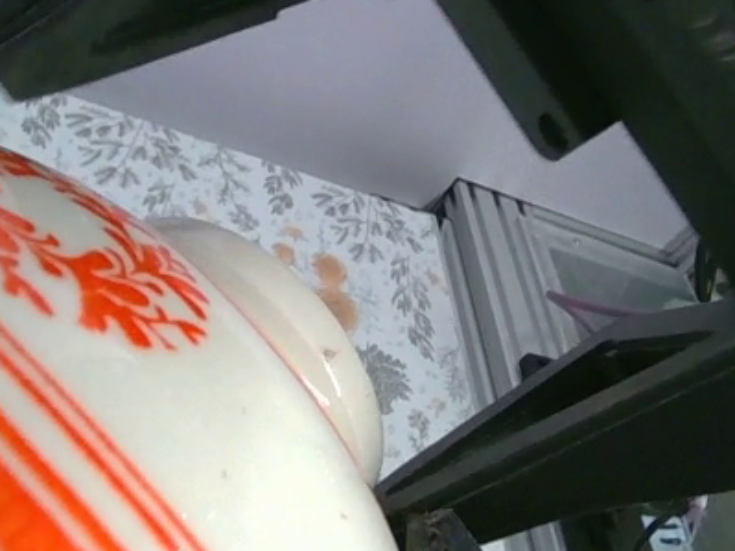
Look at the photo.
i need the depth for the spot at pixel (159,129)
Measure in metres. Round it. The camera is 0.63 metres from the spot at pixel (159,129).
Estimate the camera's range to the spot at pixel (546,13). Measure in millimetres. 134 millimetres.
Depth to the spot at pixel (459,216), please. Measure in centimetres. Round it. Roughly 76 centimetres from the viewpoint.
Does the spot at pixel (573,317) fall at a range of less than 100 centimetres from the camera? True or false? True
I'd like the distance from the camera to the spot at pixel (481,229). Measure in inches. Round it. Around 30 inches.
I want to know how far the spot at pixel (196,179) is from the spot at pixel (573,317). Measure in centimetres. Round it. My estimate is 35 centimetres.
